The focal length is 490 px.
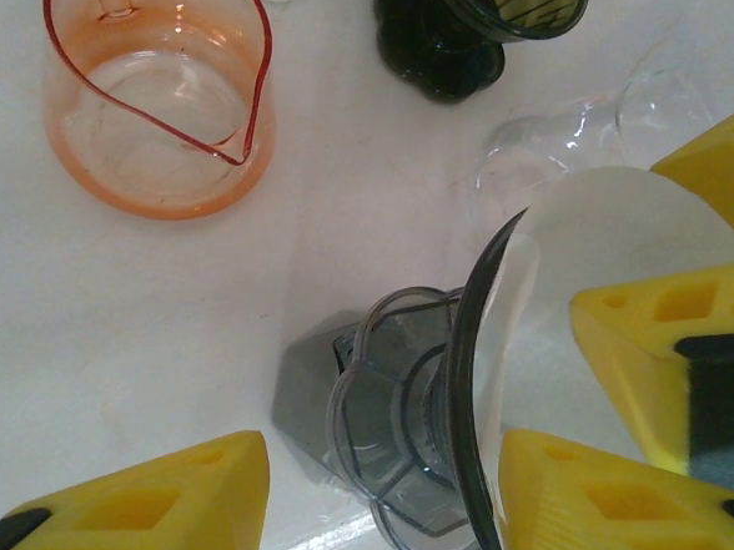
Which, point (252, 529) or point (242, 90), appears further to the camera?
point (242, 90)

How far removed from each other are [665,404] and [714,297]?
0.021 meters

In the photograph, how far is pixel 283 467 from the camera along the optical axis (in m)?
0.245

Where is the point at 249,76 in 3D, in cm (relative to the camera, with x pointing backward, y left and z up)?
(-27.0, 6.5, 11.0)

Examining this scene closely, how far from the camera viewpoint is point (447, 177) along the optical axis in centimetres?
31.2

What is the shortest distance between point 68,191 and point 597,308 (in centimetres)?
23.3

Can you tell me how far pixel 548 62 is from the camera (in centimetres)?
36.6

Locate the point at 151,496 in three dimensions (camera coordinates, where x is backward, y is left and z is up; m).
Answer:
(-0.072, 0.031, -0.032)

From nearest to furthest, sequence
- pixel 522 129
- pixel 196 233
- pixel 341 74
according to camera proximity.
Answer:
pixel 196 233, pixel 341 74, pixel 522 129

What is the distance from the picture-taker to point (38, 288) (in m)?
0.219

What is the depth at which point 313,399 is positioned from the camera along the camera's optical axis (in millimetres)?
256

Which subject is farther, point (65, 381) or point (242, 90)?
point (242, 90)

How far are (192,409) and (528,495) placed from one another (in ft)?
0.634

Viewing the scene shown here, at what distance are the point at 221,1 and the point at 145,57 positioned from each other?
0.056 metres

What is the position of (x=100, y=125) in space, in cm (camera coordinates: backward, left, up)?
(-24.0, 13.0, 7.3)

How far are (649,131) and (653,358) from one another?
15.42 inches

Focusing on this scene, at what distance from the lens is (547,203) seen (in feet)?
0.341

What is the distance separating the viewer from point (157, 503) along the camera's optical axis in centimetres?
7.1

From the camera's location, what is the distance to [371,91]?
0.993 feet

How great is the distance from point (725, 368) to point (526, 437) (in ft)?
0.106

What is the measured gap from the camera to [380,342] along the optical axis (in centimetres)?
16.3

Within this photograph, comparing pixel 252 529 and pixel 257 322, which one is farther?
pixel 257 322

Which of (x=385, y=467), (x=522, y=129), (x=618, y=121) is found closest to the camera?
(x=385, y=467)
